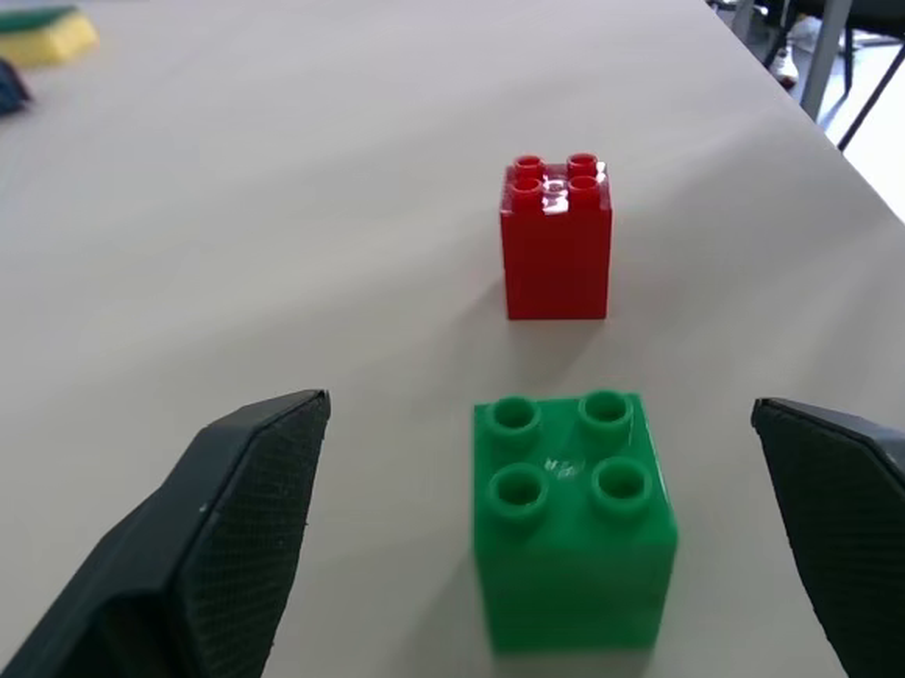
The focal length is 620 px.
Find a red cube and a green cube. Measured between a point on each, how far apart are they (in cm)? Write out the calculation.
Red cube: at (557, 237), depth ≈ 17.1 cm
Green cube: at (573, 516), depth ≈ 9.5 cm
Offset in the image plane ≈ 6.1 cm
Depth offset = 17.1 − 9.5 = 7.6 cm
Distance = √(offset in the image plane² + depth offset²) = √(6.1² + 7.6²) = 9.7 cm
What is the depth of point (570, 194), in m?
0.166
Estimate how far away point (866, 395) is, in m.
0.151
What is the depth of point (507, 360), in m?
0.175
